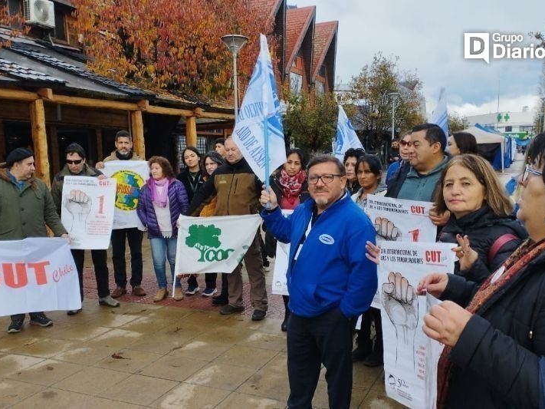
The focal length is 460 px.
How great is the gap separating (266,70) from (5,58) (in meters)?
8.66

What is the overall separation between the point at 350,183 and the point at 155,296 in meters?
3.05

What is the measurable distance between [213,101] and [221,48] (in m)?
1.73

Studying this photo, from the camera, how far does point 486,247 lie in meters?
2.53

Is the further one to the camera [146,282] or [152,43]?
[152,43]

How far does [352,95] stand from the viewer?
26869 mm

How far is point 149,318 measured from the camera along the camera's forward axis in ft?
17.7

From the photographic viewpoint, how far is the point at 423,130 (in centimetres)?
383

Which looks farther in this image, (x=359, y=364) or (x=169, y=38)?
(x=169, y=38)

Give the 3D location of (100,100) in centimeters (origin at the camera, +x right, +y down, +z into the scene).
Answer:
(-394, -238, 1042)

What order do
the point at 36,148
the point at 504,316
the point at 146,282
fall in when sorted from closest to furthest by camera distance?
1. the point at 504,316
2. the point at 146,282
3. the point at 36,148

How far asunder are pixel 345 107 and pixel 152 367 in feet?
72.0

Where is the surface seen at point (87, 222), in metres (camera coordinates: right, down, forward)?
(-2.29, 0.23, 5.64)

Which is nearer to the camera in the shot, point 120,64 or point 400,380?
point 400,380

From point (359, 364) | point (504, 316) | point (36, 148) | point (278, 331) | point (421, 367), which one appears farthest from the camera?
point (36, 148)

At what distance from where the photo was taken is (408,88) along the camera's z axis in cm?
3302

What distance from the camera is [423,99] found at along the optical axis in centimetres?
3900

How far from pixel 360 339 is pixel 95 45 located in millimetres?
12352

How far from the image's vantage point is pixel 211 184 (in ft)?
18.0

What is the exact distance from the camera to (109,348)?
451 cm

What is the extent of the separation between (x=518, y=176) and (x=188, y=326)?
12.4 ft

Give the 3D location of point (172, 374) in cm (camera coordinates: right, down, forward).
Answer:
(-86, 146, 393)

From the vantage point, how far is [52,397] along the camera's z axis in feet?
11.6
